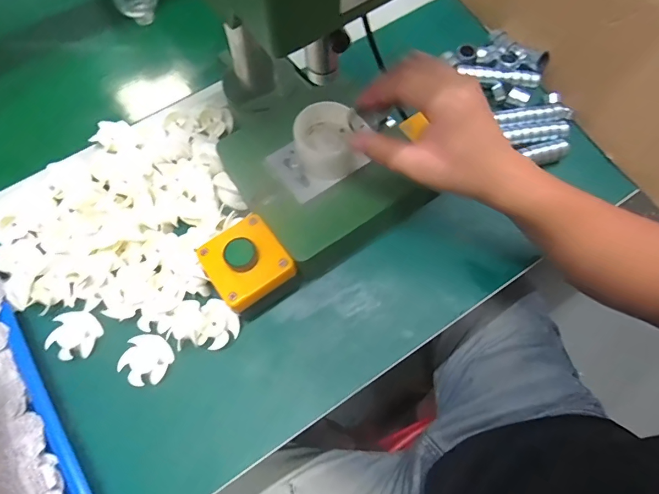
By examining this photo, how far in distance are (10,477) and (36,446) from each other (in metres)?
0.027

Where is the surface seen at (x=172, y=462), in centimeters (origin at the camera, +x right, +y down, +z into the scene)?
(-13.6, 18.6, 35.7)

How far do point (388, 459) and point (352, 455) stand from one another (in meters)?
0.048

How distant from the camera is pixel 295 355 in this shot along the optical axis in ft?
1.276

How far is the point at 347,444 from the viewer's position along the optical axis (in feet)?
2.792

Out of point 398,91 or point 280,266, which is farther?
point 280,266

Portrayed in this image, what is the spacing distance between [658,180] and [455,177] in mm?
334

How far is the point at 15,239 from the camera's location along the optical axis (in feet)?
1.365

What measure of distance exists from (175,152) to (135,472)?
308mm

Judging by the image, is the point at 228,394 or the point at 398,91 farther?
the point at 228,394

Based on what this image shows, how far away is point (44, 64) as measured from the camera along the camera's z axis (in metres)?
0.767

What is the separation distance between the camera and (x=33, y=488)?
0.325 m

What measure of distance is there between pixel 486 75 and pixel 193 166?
35.2 cm

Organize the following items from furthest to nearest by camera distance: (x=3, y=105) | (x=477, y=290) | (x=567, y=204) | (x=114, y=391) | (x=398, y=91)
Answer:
(x=3, y=105) → (x=477, y=290) → (x=114, y=391) → (x=567, y=204) → (x=398, y=91)

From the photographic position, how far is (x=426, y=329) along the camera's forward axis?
398 millimetres

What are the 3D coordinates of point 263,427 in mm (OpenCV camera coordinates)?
(-59, 162, 371)

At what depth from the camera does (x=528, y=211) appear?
31.9 centimetres

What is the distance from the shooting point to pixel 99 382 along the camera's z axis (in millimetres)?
370

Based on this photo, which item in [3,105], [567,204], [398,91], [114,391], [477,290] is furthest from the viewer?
[3,105]

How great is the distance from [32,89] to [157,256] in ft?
2.009

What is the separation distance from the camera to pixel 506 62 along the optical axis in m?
0.476

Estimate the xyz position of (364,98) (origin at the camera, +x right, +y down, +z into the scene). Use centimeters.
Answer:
(2.6, -11.0, 30.6)
